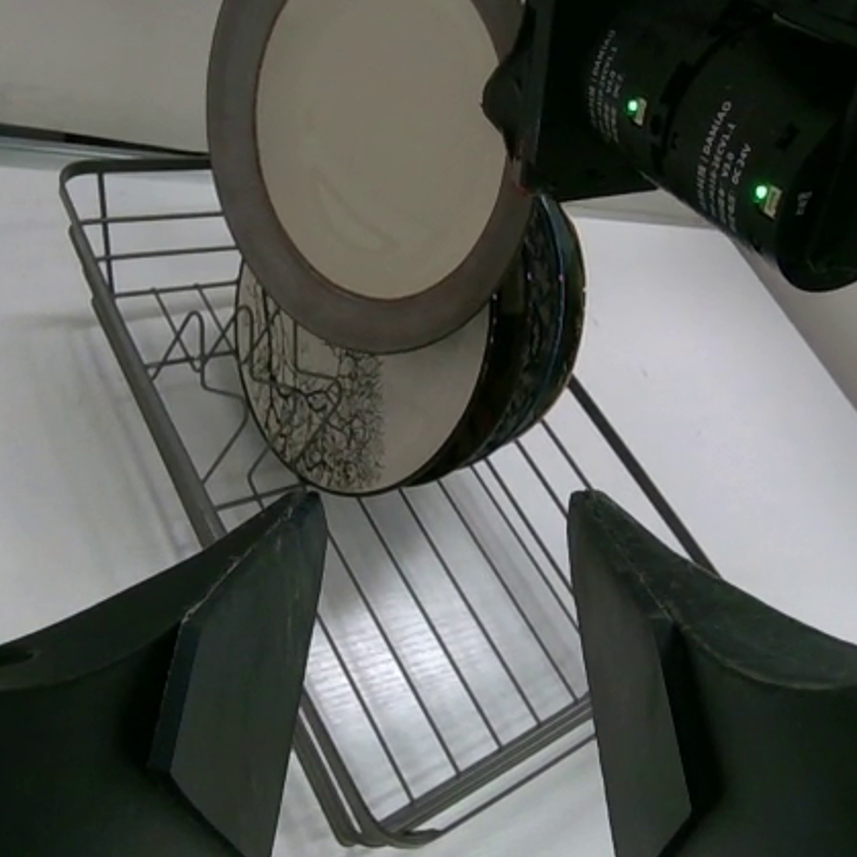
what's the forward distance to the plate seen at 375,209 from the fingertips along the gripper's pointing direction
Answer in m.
0.264
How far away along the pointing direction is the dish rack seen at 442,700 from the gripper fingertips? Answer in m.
0.081
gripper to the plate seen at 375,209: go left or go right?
left
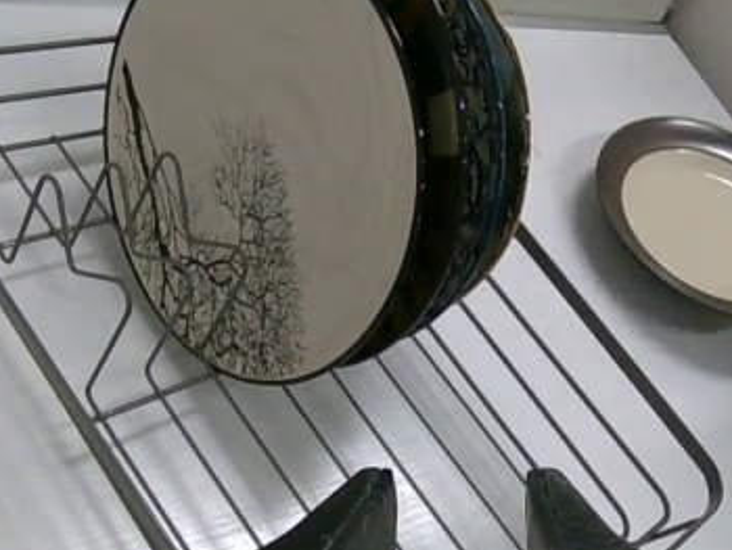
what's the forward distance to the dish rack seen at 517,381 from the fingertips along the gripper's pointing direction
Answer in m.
0.266
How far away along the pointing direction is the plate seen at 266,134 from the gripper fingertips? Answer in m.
0.252
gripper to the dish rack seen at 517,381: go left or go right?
right
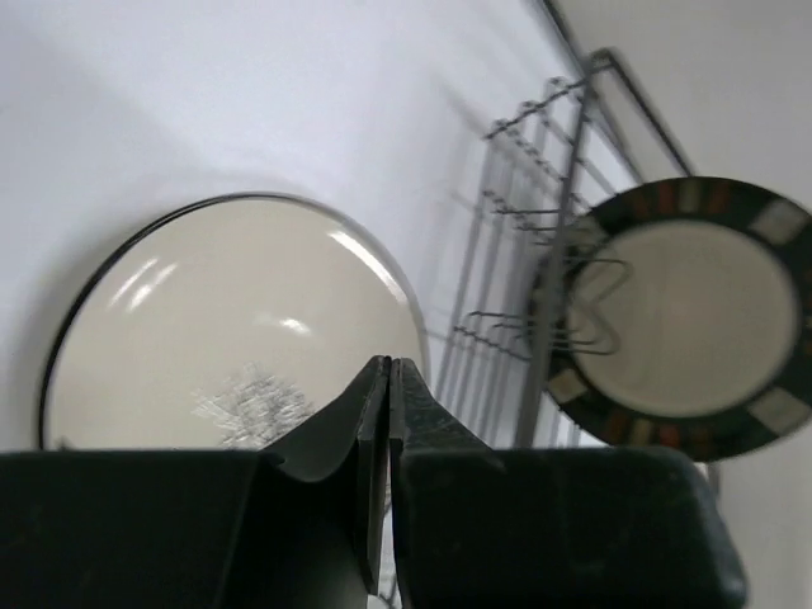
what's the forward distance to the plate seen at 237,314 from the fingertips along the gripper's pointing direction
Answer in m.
0.085
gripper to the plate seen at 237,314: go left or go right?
left
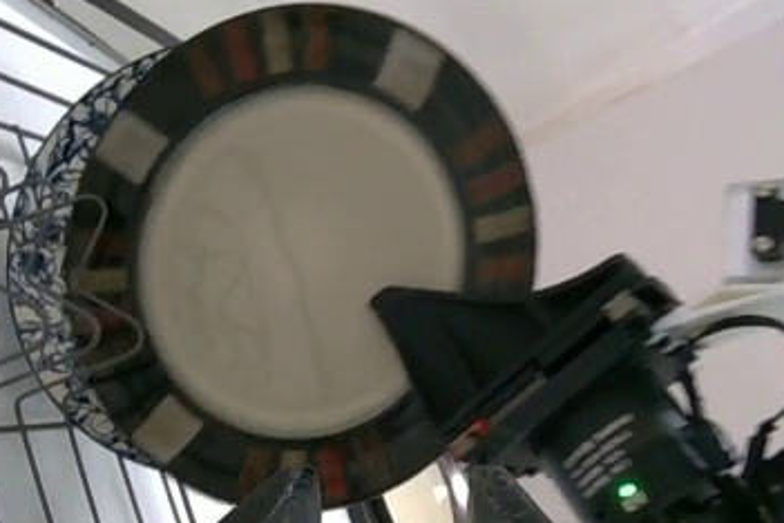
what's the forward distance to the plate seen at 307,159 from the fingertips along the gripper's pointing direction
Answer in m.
0.246
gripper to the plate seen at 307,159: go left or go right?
left
